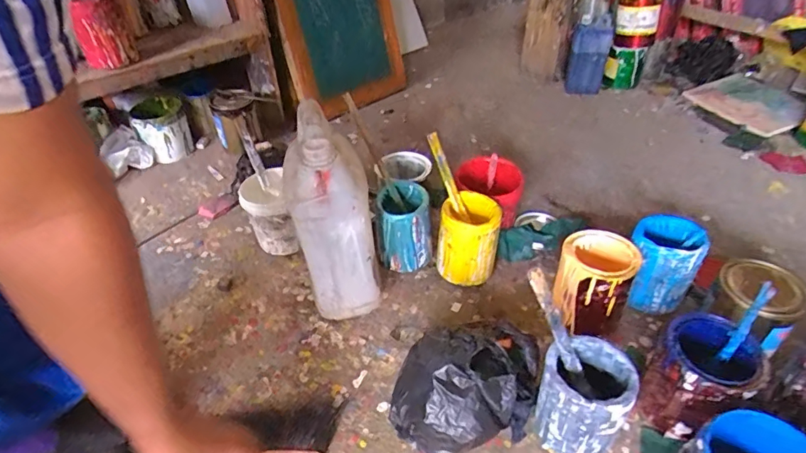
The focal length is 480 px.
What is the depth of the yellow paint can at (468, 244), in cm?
84.9
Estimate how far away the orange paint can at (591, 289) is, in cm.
75.4
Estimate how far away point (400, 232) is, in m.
0.83
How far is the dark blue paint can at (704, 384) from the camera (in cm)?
61.9
